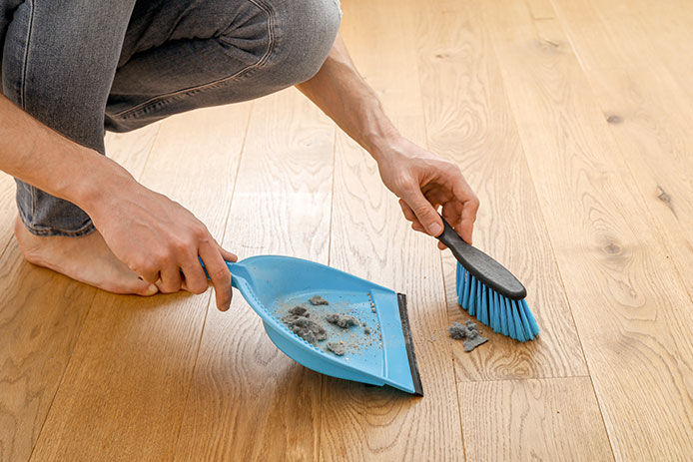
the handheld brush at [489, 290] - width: 0.07 meters.
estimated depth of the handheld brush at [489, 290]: 1.34 meters.
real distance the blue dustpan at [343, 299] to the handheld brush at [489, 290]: 0.19 meters.
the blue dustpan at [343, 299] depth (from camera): 1.41 meters.
